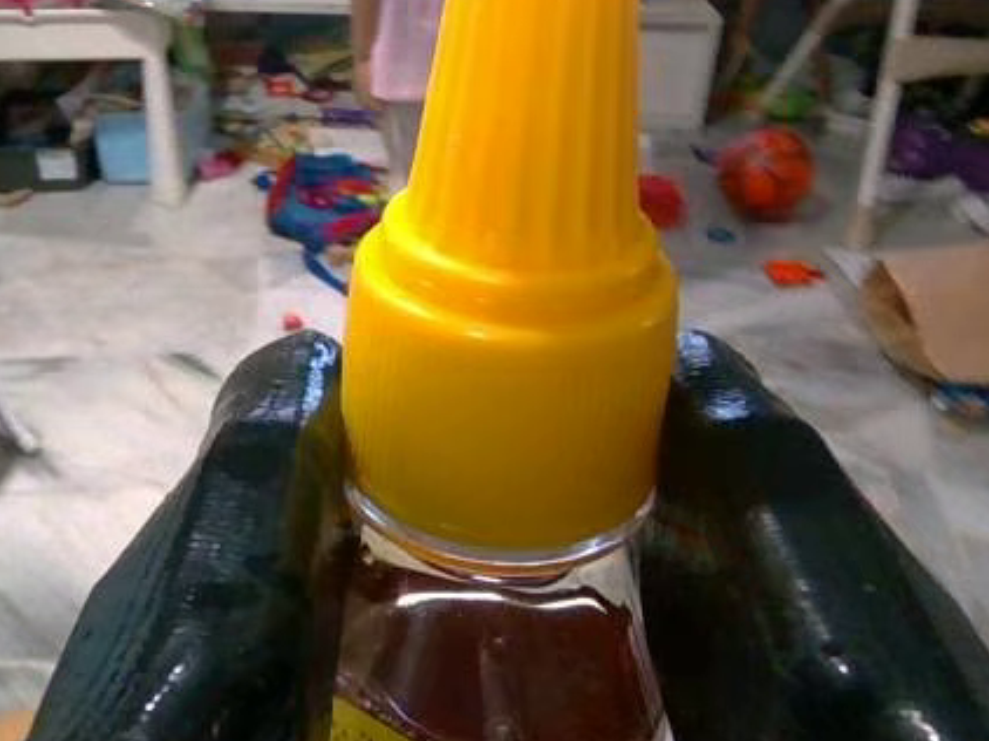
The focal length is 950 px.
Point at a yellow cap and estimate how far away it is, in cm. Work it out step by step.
Pixel: (514, 298)
Edge pixels: (388, 209), (659, 250)
Apparent span = √((659 − 388)² + (250 − 209)²) = 274 px
Real span ≈ 2.0 cm
Distance = focal length × real span ÷ apparent span = 950 × 2.0 ÷ 274 = 6.9 cm
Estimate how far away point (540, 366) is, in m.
0.07
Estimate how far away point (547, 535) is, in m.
0.07
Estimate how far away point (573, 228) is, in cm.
6.4
